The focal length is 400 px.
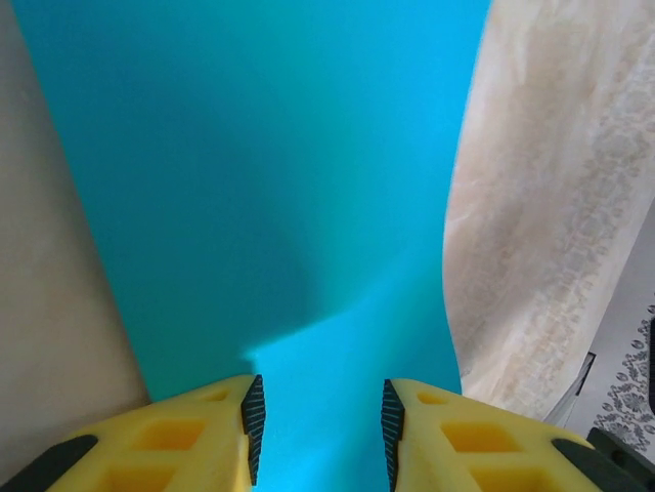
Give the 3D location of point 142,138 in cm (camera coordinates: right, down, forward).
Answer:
(-2.8, -1.7, 6.2)

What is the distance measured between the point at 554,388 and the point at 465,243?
39.4 centimetres

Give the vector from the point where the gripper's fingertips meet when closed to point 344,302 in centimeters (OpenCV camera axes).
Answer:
(0.6, -1.9, 1.9)

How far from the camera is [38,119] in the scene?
53 mm

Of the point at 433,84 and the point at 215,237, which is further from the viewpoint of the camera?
the point at 433,84

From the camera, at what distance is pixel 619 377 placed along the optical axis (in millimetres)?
608

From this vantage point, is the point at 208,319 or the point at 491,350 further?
the point at 491,350

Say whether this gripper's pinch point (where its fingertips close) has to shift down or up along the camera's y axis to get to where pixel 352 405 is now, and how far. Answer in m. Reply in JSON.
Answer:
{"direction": "down", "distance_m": 0.019}

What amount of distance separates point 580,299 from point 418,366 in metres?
0.289

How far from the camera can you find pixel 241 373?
9.4cm

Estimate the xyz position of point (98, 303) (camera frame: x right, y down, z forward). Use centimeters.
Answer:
(-3.7, 0.9, 6.6)

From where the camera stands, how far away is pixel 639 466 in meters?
0.151

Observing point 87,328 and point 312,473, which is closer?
point 87,328

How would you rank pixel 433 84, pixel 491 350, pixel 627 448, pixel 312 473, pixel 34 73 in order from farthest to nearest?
pixel 491 350 → pixel 627 448 → pixel 312 473 → pixel 433 84 → pixel 34 73

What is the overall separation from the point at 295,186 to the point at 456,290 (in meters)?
0.106

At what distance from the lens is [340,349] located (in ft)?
0.394

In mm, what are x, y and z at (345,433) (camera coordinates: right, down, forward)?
(9, 64, 141)

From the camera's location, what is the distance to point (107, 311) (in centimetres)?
6.8

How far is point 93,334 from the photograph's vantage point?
6.8 cm

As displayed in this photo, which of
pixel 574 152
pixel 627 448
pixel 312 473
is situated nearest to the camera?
pixel 312 473

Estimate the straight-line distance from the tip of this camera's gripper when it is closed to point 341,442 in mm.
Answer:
58

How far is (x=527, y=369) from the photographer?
0.316 metres

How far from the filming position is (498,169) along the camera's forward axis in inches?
6.04

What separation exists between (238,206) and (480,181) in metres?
0.101

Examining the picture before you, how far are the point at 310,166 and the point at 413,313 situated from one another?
7.9 centimetres

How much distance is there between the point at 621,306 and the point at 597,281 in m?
0.258

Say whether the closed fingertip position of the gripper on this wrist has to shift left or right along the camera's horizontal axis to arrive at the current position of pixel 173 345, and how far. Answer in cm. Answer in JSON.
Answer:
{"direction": "left", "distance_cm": 3.0}
